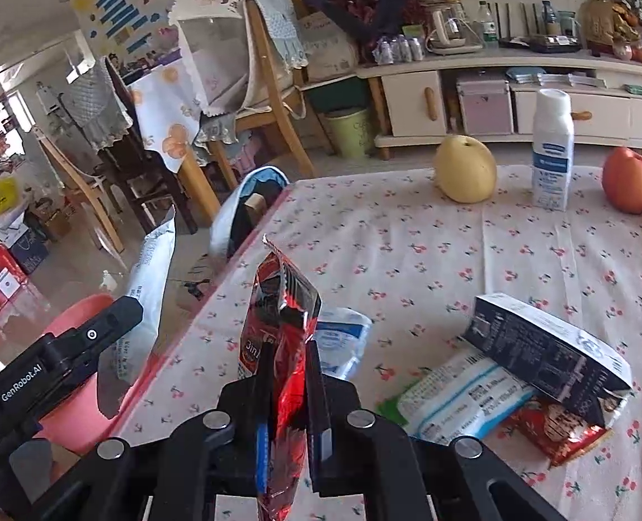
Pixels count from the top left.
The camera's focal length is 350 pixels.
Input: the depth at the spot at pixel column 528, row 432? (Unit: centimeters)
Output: 18 centimeters
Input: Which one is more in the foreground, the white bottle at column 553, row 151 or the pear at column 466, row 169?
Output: the white bottle
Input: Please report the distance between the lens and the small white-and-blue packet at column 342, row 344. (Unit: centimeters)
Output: 27 centimeters
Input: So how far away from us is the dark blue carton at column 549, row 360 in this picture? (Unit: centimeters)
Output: 18 centimeters
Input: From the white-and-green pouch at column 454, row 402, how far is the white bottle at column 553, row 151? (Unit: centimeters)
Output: 28 centimeters
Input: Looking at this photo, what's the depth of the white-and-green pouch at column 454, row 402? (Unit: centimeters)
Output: 20 centimeters
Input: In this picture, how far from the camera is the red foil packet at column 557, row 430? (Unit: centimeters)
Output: 15 centimeters
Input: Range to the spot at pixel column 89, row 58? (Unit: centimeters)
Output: 332 centimeters
